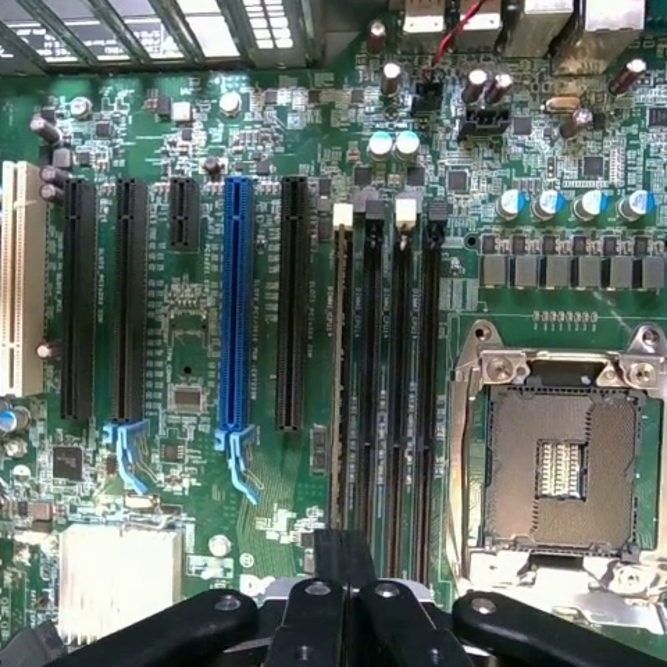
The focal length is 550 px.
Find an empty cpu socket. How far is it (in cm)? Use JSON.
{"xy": [566, 464], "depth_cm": 19.1}
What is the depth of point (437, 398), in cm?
19.6
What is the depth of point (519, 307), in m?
0.193
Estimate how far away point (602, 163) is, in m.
0.188
